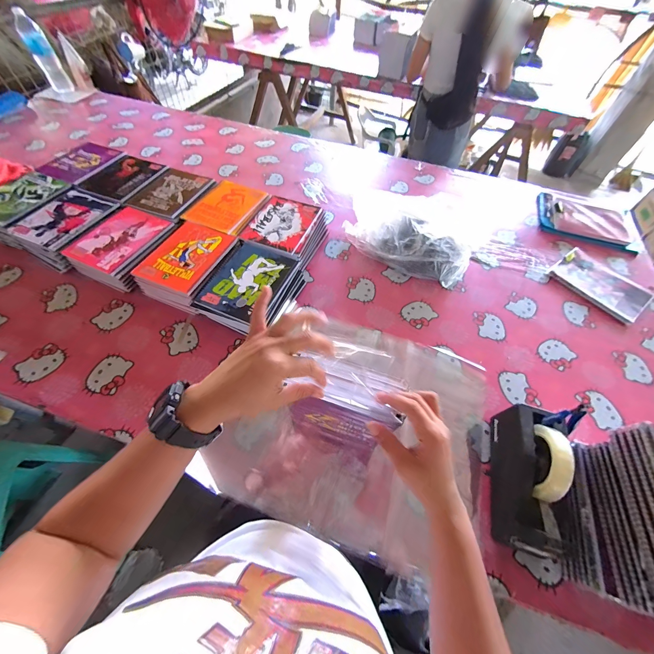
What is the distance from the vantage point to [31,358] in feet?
1.843

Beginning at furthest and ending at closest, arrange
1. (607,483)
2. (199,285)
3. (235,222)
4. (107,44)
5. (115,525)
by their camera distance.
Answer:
(107,44) > (235,222) > (199,285) > (607,483) > (115,525)

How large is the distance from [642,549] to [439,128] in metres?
1.792

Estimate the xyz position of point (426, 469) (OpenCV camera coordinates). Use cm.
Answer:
(10.1, 14.4, 28.1)

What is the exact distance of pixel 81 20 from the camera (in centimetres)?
131.1

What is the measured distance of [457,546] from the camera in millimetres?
267

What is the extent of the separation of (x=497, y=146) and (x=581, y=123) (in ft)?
1.285

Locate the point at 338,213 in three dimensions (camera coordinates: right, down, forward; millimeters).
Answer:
(35, -362, 882)

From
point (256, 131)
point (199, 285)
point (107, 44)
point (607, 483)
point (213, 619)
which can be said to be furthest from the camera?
point (107, 44)

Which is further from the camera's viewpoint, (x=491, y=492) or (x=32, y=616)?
(x=491, y=492)

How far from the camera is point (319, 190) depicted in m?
0.931

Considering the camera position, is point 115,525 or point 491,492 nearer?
point 115,525

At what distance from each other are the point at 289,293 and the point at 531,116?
176.3 centimetres

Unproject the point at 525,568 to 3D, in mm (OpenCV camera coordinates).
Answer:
(297, 362, 416)

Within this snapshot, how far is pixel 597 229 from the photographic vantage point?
0.858 meters

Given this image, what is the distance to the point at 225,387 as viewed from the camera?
10.12 inches

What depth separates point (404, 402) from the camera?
30.8cm

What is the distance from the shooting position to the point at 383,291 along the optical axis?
0.704 meters

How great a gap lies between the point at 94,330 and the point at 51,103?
1.391 m

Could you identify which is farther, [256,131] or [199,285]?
[256,131]

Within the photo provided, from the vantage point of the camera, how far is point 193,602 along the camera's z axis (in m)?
0.192

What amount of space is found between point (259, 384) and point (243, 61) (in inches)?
90.87

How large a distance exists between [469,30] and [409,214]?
3.637 feet
